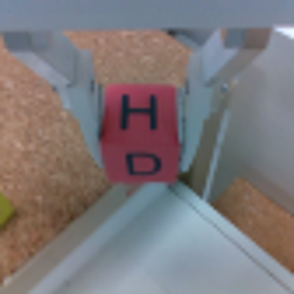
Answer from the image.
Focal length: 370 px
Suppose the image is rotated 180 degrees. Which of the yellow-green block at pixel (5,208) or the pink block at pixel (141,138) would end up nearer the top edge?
The yellow-green block

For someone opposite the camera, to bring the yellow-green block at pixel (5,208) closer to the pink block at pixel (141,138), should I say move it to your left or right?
Left

